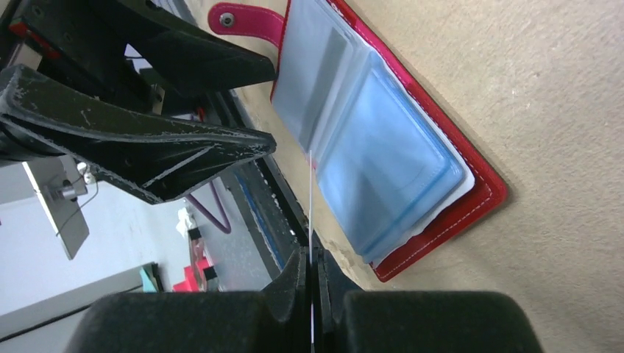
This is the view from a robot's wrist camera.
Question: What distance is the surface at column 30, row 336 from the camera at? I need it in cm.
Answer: 221.6 cm from the camera.

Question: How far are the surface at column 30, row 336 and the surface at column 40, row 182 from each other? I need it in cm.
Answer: 201.8 cm or so.

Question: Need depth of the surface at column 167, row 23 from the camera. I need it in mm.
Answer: About 187 mm.

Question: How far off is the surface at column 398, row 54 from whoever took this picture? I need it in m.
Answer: I'd say 0.137 m.

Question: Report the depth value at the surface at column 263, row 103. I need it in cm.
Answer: Looks like 27.5 cm.

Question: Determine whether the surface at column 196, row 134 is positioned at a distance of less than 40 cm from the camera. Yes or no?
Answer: Yes

